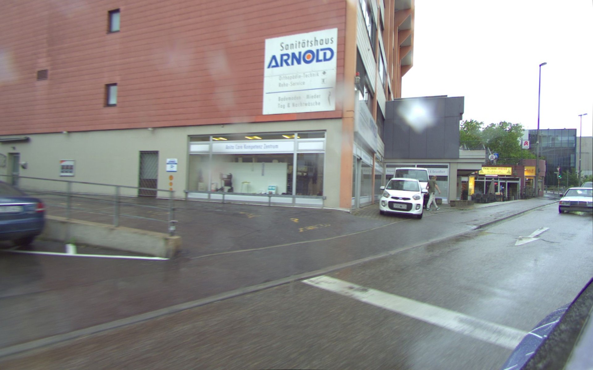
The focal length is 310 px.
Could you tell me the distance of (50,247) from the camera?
6.48m

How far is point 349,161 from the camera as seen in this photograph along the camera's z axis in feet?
37.0

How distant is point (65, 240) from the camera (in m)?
6.90

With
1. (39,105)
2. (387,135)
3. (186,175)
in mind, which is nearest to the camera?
(186,175)

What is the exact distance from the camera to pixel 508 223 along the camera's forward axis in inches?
447

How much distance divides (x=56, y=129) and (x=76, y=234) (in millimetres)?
13947

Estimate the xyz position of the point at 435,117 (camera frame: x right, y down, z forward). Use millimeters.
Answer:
(10999, -4723, 23523)

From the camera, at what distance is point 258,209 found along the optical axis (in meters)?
10.6

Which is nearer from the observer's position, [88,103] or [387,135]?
[88,103]

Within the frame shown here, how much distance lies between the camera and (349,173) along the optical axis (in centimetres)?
1123

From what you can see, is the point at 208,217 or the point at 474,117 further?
the point at 474,117

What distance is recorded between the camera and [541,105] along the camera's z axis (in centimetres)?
2969

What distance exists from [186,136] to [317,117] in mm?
6233

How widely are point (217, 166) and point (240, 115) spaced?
2.84m

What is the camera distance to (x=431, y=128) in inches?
930

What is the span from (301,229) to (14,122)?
20.6 metres

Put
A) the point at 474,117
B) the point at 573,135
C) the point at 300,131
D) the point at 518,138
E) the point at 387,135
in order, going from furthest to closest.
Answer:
the point at 573,135 > the point at 474,117 > the point at 518,138 > the point at 387,135 > the point at 300,131

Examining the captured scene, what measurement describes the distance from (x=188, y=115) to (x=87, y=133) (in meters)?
6.82

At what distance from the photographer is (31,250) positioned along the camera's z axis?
20.6 ft

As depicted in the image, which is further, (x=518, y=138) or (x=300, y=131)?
(x=518, y=138)

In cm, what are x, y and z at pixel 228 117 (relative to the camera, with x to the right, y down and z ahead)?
(-273, -261, 1307)

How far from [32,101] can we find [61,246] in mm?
16334

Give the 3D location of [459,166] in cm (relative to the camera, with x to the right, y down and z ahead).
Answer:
(1259, -107, 2318)
